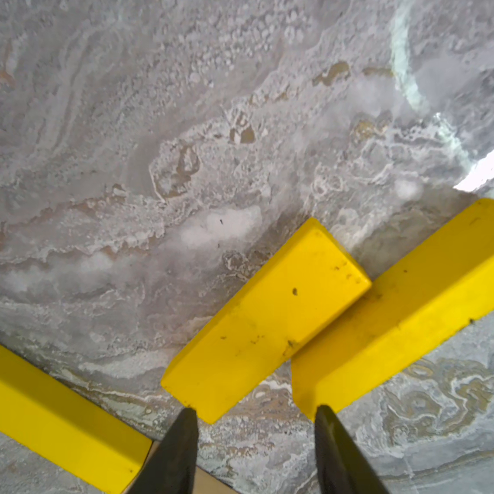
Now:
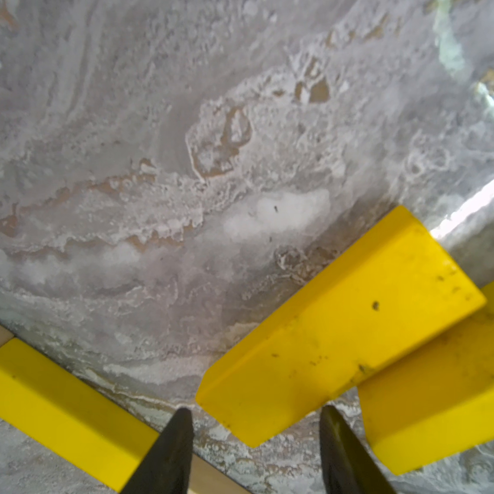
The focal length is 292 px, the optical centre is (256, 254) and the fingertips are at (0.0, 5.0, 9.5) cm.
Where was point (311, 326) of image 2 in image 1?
[249, 311]
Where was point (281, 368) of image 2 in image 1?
[229, 349]
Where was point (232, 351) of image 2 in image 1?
[191, 341]
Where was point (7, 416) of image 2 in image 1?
out of view
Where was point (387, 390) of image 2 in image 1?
[310, 360]
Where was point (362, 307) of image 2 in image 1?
[285, 293]
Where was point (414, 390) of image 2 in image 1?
[326, 355]
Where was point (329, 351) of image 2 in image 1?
[264, 331]
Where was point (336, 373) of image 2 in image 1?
[271, 349]
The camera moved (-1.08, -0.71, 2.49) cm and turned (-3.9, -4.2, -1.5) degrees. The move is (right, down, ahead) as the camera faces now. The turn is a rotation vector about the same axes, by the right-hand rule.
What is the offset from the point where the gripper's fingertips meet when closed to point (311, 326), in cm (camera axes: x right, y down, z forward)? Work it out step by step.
Same point in image 1: (249, 311)
Lens distortion: small
Without the rotation = (249, 311) rotated by (3.9, 4.2, 1.5) degrees = (269, 291)
Shift in x = 269 - 311 = -42 px
Pixels from centre = 269 - 256 = 13 px
Depth = (focal length · move right - pixels from centre · move ahead) / shift = (292 · (-1.08) - 13 · 2.49) / (-42) = (-315.36 - 32.37) / (-42) = -347.73 / (-42) = 8.3 cm
Right of the camera = (x - centre x) · depth / focal length = (311 - 256) · 8.3 / 292 = 1.6 cm
Down from the camera = (y - centre y) · depth / focal length = (326 - 254) · 8.3 / 292 = 2.0 cm
Offset = (right, down, depth) - fingertips = (1.6, 2.0, 8.3) - (0.0, 5.0, 9.5) = (1.6, -3.0, -1.2) cm
Would closing now pinch that exact spot? no
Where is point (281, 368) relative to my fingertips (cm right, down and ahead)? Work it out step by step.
Same point in image 1: (229, 349)
Lens distortion: small
Without the rotation = (229, 349) rotated by (3.9, 4.2, 1.5) degrees = (249, 327)
Shift in y = 327 - 368 = -41 px
Pixels from centre = 327 - 254 = 73 px
Depth = (focal length · move down - pixels from centre · move ahead) / shift = (292 · (-0.71) - 73 · 2.49) / (-41) = (-207.32 - 181.77) / (-41) = -389.09 / (-41) = 9.5 cm
Right of the camera ≈ 0.8 cm
Down from the camera ≈ 3.5 cm
Offset = (right, down, depth) - fingertips = (0.8, 3.5, 9.5) - (0.0, 5.0, 9.5) = (0.8, -1.5, 0.0) cm
Would closing now pinch that exact spot? maybe
